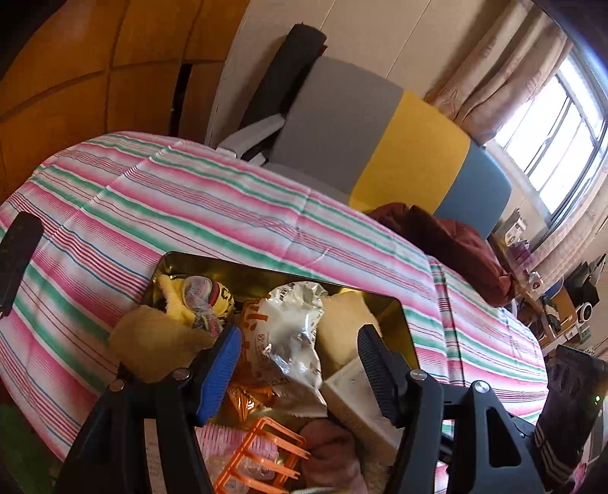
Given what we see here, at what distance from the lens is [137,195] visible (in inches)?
10.91

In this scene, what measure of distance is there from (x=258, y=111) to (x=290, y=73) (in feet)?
0.743

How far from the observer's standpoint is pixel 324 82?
0.693m

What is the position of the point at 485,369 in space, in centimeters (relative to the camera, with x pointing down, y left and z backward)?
(21.4, -36.9, -31.4)

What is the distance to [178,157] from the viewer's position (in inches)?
14.59

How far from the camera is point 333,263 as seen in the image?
334 mm

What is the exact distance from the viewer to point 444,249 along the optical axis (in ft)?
1.800

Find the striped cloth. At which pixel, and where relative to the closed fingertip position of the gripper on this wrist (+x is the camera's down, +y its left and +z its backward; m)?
[190, 197], offset (-0.133, 0.167, -0.185)

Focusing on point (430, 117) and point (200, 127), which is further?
point (200, 127)

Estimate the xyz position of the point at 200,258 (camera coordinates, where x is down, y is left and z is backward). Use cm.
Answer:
(-0.4, 9.3, -20.2)

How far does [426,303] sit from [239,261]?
312mm

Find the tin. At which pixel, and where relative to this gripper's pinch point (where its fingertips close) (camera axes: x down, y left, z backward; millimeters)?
(396,322), offset (36, -115, -123)

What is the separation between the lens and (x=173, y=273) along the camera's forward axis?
20.4 centimetres

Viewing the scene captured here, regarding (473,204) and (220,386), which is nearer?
(220,386)

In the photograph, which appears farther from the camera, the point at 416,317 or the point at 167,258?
the point at 416,317

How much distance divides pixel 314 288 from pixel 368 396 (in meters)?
0.093

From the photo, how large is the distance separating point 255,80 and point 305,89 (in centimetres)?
39.4

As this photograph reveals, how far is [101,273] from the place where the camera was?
0.612ft

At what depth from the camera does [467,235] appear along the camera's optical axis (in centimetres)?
62.6
